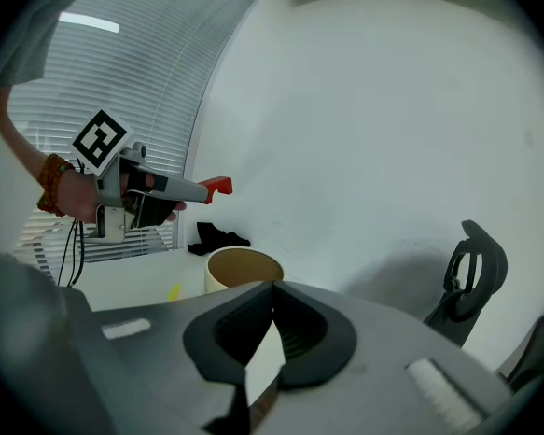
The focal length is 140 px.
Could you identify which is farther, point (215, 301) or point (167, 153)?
point (167, 153)

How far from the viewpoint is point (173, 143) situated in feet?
1.48

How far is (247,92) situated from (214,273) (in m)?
0.84

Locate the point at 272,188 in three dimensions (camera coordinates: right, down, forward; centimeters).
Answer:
(0.0, -13.5, 63.2)

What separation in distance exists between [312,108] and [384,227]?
55.2cm

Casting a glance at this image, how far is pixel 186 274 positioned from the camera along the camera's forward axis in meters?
0.45

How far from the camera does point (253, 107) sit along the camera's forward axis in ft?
2.06

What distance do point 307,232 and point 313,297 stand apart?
0.49 meters

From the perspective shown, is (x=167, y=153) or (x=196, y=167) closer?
(x=167, y=153)

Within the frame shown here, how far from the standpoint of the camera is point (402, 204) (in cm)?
35.9

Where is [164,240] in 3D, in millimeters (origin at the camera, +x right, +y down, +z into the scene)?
(-478, 107, 540)

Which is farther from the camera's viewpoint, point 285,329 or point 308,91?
point 308,91

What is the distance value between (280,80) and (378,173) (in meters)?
0.68

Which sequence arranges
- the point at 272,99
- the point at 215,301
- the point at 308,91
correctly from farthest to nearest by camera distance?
the point at 272,99
the point at 308,91
the point at 215,301

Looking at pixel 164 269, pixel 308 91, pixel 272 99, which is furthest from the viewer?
pixel 272 99

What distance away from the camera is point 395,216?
375 mm

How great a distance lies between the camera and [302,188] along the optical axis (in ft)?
1.81

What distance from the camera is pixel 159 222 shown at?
19.6 centimetres

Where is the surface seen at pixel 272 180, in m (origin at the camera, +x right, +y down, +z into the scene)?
(0.000, -0.169, 0.630)

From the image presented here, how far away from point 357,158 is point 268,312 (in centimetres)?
53.1

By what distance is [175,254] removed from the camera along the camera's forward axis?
533mm

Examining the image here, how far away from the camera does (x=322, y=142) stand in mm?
490

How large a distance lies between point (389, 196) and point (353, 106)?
36.7cm
